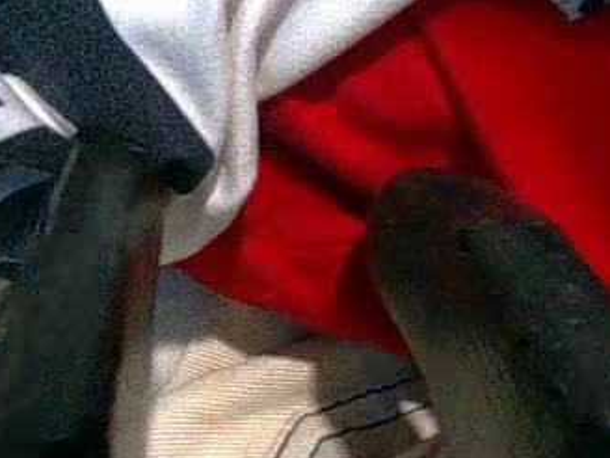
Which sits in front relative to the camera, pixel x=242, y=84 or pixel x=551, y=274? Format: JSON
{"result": "pixel x=551, y=274"}
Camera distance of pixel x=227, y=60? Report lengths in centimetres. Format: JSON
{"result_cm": 9.5}
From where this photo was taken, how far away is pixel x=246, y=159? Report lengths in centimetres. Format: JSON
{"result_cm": 10.1}
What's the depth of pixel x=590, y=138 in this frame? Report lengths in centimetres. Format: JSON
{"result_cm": 10.8}
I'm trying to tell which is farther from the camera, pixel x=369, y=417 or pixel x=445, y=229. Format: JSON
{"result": "pixel x=369, y=417"}
